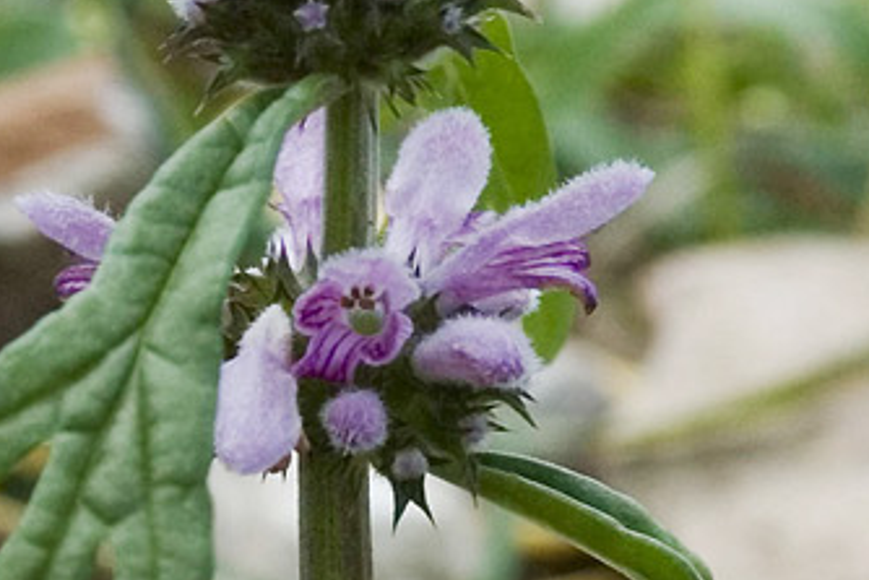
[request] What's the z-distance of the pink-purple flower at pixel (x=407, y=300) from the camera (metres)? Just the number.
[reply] 0.401
